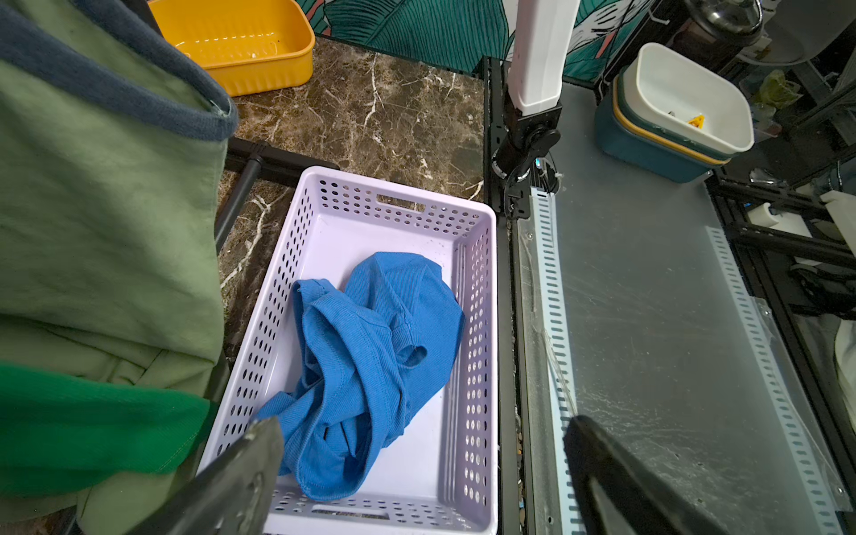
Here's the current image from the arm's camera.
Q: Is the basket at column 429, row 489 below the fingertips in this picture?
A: yes
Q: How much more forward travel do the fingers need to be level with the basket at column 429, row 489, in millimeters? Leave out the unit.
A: 127
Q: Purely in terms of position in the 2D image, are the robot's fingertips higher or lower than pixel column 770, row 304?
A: lower
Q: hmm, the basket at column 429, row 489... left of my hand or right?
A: right
